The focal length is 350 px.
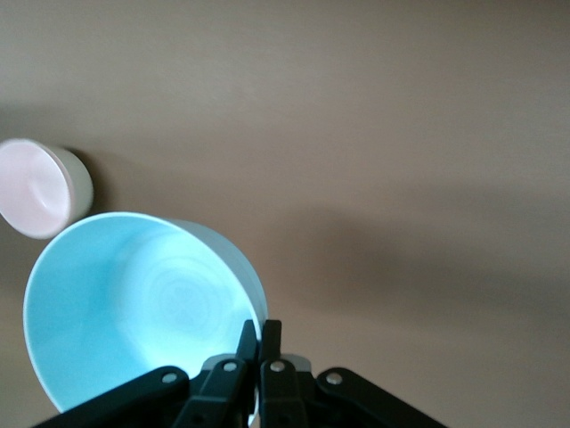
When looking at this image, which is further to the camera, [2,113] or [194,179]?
[2,113]

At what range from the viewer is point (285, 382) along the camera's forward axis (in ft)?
0.36

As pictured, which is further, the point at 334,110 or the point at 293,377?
the point at 334,110

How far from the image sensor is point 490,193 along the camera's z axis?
353mm

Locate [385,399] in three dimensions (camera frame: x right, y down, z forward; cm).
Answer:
(2.8, 5.4, 9.9)

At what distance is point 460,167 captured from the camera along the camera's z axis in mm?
353

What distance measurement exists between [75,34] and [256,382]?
470 millimetres

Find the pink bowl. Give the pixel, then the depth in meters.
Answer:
[32,187], 0.442 meters

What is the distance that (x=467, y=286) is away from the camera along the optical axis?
0.38 metres

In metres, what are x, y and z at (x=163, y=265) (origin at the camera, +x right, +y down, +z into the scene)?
(-0.069, 0.028, 0.192)

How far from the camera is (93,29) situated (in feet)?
1.33

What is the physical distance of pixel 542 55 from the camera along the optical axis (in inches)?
12.52

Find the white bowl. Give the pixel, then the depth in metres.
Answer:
[82,187], 0.429 metres

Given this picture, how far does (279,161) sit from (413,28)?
0.624 feet

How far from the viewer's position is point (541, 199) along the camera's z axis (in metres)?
0.34

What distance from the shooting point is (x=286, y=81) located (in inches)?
14.66

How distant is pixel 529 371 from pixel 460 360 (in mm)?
72

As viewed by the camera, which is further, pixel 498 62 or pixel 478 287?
pixel 478 287

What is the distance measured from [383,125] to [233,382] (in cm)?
31.4

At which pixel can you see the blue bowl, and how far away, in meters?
(134, 302), 0.195 meters
